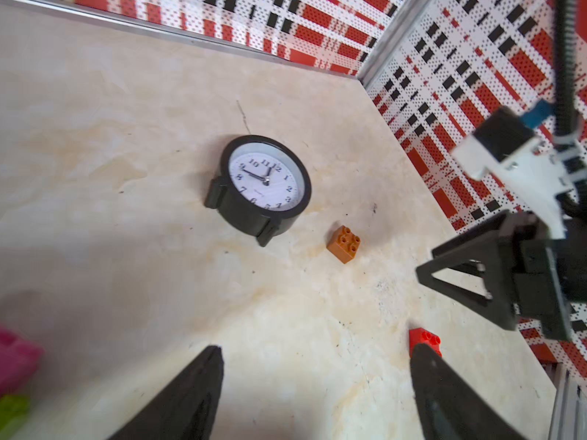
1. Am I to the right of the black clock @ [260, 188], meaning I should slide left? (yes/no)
yes
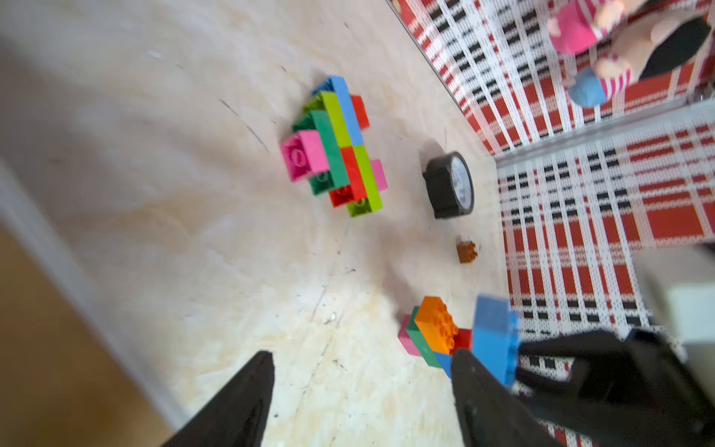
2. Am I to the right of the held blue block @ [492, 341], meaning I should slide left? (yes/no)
no
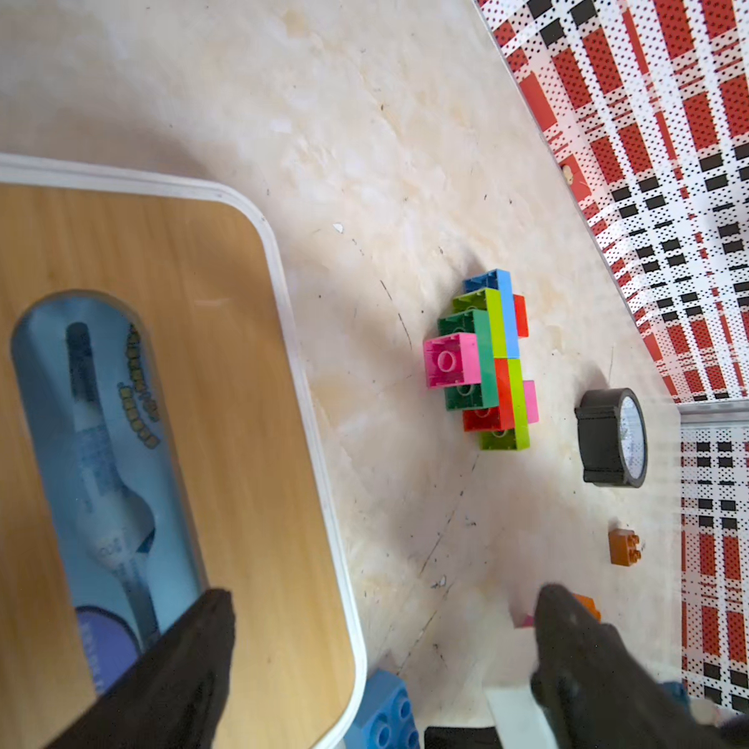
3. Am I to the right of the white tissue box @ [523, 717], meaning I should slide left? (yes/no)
no
